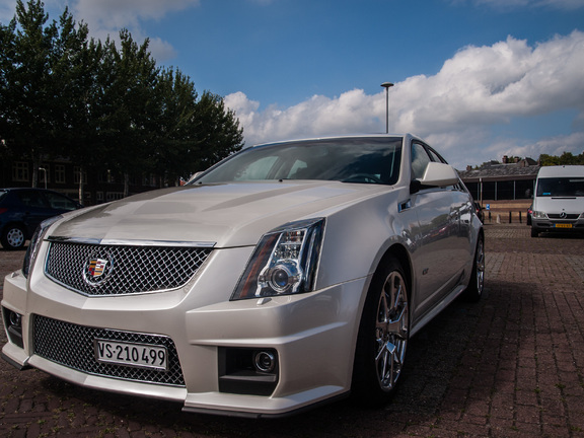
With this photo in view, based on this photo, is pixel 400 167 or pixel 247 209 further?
pixel 400 167

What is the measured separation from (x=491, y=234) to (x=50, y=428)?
1841cm

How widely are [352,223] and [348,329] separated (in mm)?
530

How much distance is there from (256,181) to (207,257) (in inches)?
57.1

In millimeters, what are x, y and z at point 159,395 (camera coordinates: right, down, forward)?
(-580, 775, 2141)

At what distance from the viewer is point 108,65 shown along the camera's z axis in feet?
102

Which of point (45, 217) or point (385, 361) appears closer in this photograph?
point (385, 361)

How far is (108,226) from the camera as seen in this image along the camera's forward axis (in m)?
2.54

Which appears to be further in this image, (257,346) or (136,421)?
(136,421)

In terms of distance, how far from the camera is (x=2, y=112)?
25967 millimetres

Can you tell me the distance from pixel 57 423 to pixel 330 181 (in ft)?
7.14

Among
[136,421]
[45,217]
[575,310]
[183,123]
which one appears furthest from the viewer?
[183,123]

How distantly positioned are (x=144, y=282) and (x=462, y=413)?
1.80m

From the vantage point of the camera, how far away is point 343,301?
2269 millimetres

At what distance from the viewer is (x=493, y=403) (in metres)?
2.78

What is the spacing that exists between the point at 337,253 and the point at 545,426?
1402mm

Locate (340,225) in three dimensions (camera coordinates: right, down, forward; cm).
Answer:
(24, 3, 239)

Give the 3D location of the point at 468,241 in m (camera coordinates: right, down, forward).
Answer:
(1.78, 0.23, 4.94)

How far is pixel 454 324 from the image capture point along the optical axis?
455 centimetres

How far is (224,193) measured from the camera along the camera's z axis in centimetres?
305

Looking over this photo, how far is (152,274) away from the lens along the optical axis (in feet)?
7.35

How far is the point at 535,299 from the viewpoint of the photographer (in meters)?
5.72

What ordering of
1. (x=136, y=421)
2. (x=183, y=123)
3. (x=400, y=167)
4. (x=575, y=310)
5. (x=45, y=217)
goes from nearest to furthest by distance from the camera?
(x=136, y=421)
(x=400, y=167)
(x=575, y=310)
(x=45, y=217)
(x=183, y=123)
